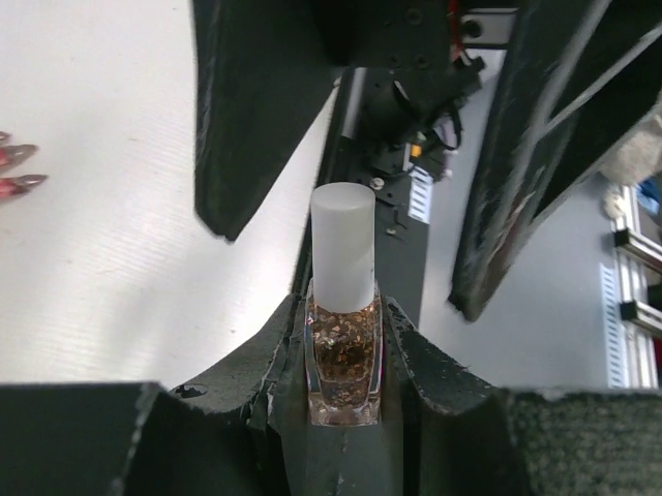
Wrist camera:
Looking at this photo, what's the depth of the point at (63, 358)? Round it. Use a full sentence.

The point at (63, 358) appears at a camera distance of 32 centimeters.

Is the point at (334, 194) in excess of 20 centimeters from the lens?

No.

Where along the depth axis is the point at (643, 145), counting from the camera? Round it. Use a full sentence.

Along the camera's viewing axis, the point at (643, 145) is 69 centimeters out.

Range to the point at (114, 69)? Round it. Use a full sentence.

The distance from the camera to the point at (114, 69) is 40 centimeters.

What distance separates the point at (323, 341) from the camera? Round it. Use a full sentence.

The estimated depth of the point at (323, 341) from the camera is 12 centimeters.

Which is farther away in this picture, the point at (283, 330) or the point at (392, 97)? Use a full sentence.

As for the point at (283, 330) and the point at (392, 97), the farther away is the point at (392, 97).

